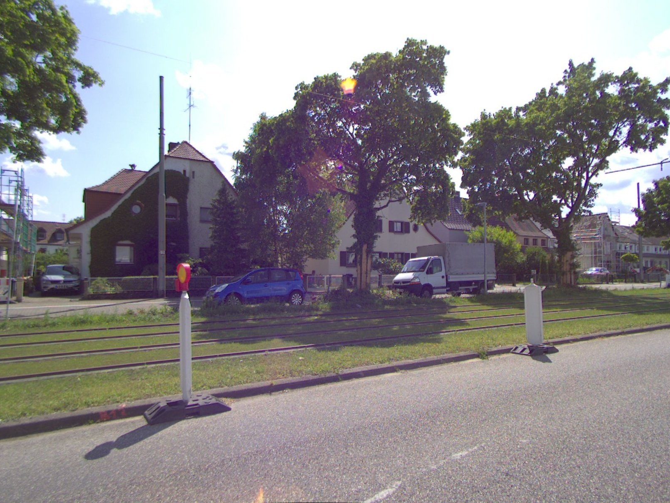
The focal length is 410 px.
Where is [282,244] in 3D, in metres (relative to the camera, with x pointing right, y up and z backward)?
(-3.25, 0.42, -24.90)

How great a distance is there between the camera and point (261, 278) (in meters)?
15.7

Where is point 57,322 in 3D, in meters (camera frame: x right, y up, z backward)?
(-7.20, -1.76, -10.36)

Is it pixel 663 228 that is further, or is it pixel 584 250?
pixel 584 250

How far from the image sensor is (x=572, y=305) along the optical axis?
16060mm

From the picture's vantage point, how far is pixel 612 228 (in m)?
67.5

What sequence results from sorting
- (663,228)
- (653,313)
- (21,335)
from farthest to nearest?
(663,228)
(653,313)
(21,335)

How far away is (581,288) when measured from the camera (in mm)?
25188

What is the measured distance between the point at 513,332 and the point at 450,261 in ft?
40.5

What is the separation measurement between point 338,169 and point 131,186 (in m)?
14.1

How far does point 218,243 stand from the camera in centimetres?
2401

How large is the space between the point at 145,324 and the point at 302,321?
13.4 feet

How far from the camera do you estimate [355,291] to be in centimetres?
1784

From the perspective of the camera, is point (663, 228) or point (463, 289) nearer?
point (463, 289)

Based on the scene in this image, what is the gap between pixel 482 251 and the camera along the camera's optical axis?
2104cm

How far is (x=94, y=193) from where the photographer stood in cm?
2590

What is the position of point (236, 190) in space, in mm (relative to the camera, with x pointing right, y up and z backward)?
(-6696, 3967, -27763)

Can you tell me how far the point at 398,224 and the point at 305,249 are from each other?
14553 mm

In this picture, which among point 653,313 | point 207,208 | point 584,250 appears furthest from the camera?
point 584,250

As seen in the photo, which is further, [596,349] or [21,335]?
[21,335]

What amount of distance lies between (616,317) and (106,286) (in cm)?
2078

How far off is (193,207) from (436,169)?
16694mm

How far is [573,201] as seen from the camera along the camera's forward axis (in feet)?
92.4
